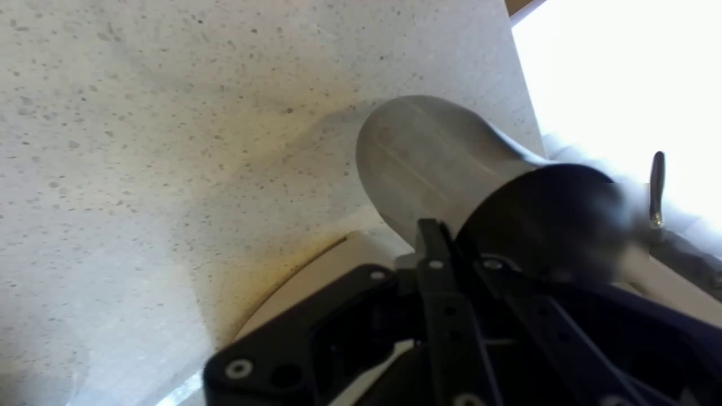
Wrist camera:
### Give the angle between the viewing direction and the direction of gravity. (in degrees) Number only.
41

